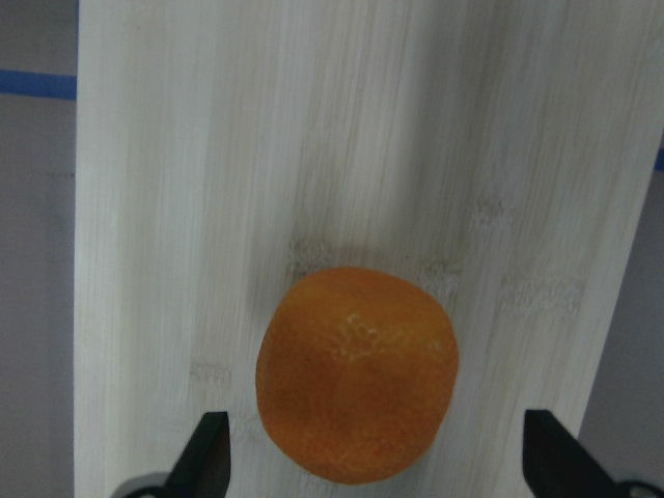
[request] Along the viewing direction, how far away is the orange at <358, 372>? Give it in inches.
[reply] Maybe 5.7 in.
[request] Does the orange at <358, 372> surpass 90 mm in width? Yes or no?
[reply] No.
